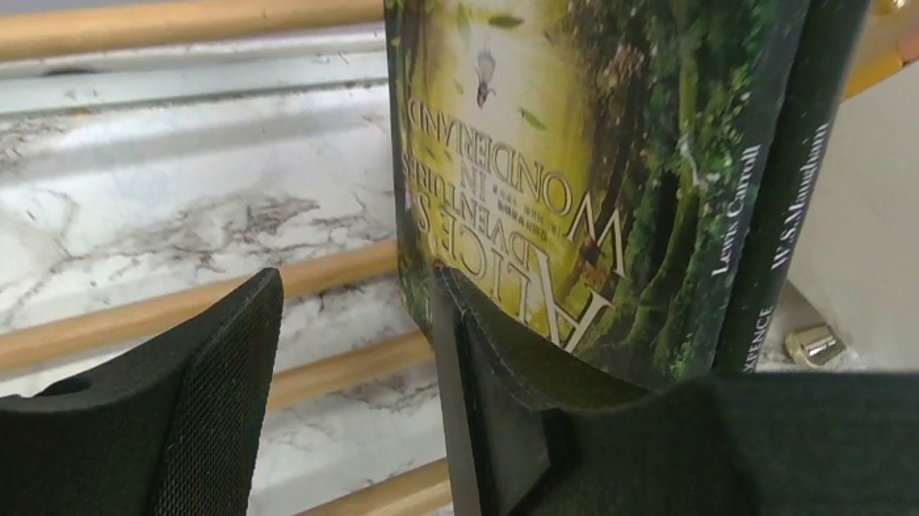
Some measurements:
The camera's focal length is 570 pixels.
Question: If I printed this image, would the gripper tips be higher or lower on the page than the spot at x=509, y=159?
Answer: lower

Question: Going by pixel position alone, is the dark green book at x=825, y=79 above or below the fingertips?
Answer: above

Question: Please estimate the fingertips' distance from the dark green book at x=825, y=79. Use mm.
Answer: approximately 107 mm

